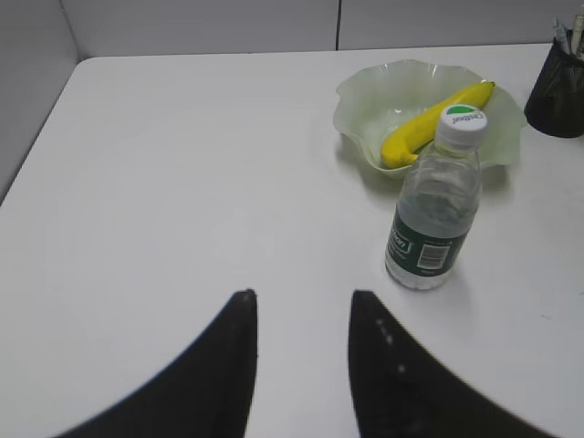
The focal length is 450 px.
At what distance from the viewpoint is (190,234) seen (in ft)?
1.455

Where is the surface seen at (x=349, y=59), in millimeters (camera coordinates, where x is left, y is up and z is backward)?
(-87, 215, -675)

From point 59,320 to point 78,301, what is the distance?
2.1 cm

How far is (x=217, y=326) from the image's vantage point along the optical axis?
3.77 inches

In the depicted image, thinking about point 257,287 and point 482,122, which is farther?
point 257,287

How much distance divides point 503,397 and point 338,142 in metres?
0.315

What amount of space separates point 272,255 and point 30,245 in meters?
0.233

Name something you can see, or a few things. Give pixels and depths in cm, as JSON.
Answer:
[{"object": "side panel", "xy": [32, 91], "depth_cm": 54.7}]

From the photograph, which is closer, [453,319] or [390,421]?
[390,421]

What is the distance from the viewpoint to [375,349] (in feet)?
0.289

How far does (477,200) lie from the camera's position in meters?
0.331

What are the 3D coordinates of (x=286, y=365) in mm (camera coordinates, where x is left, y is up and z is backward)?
(4, -128, -353)

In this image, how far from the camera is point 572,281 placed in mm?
406

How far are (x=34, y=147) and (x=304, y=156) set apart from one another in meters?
0.320

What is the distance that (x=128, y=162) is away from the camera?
0.517 meters

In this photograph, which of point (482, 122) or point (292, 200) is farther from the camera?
point (292, 200)

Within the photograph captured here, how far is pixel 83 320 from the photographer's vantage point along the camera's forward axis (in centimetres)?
38.1

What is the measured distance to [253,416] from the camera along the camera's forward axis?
0.328 m
